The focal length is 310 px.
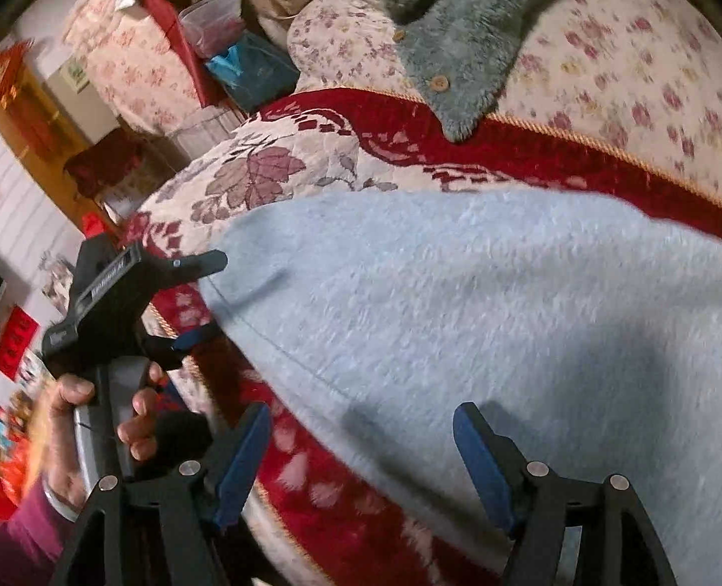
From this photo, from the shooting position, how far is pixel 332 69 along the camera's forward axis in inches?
21.64

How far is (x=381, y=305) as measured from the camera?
180mm

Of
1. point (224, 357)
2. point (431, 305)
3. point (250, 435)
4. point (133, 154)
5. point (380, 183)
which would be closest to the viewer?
point (250, 435)

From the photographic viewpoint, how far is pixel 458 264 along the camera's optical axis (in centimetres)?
16.8

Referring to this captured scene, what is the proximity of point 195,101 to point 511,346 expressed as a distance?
4.738 ft

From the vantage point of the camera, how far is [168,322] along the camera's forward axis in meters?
0.35

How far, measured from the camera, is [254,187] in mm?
405

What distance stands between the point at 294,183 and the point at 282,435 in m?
0.34

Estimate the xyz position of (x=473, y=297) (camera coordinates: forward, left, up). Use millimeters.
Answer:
(160, -61, -2)

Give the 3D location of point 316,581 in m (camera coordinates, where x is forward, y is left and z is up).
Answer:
(0.127, 0.029, -0.180)

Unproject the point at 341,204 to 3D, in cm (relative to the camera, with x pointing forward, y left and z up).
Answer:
(28.2, 1.9, 8.4)

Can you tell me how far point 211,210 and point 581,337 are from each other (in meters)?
0.44

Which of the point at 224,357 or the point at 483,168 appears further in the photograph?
the point at 483,168

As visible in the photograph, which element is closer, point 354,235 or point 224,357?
point 354,235

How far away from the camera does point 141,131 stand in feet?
3.37

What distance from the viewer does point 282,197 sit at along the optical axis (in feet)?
1.33

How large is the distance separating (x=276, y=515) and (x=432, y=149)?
1.551 feet

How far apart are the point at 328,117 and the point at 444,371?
475 millimetres

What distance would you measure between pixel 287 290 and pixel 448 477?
0.17m

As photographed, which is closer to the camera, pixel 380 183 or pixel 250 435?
pixel 250 435

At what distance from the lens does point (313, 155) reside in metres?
0.43

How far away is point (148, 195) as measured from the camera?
108.1 centimetres

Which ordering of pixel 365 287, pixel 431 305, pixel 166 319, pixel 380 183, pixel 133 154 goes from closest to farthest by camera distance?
pixel 431 305
pixel 365 287
pixel 166 319
pixel 380 183
pixel 133 154
